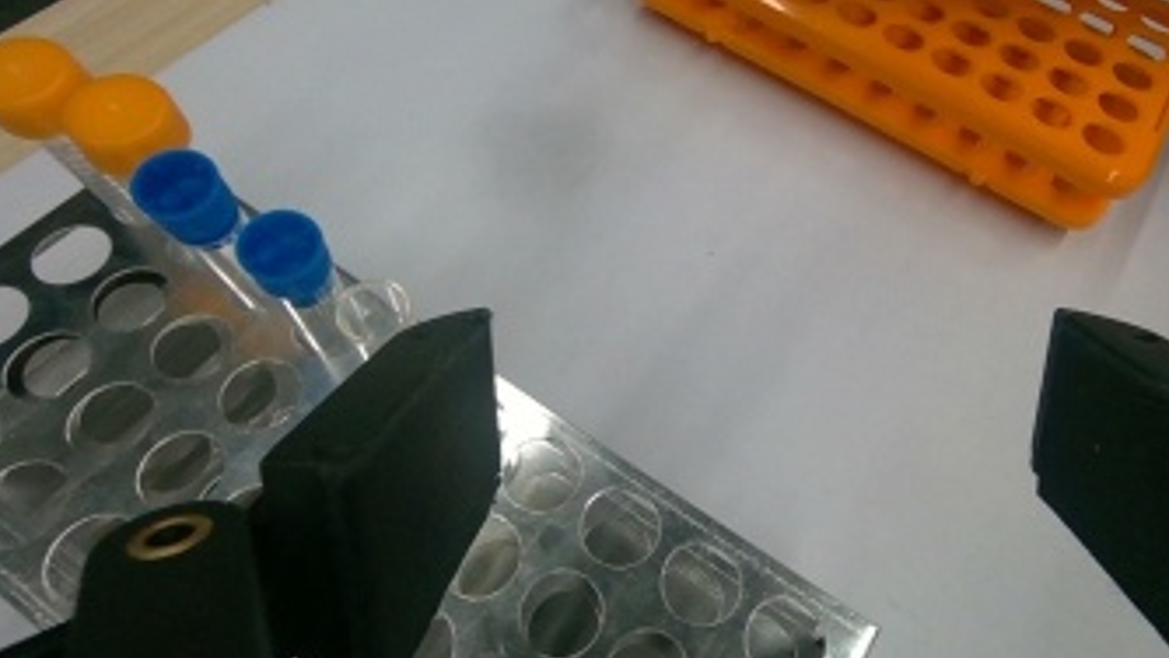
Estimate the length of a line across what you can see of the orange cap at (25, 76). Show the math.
Physical size ≈ 2.1 cm
Opposite edges: (2, 124), (44, 39)
Size in pixels = √((44 − 2)² + (124 − 39)²) = 95 px
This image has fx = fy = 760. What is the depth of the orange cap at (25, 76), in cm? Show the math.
Depth = focal length × physical size / size in pixels = 760 × 2.1 / 95 = 16.8 cm
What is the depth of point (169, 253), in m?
0.20
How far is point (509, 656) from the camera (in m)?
0.17
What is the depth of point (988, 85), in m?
0.32
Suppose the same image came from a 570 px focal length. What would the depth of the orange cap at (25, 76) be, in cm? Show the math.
Depth = focal length × physical size / size in pixels = 570 × 2.1 / 95 = 12.6 cm
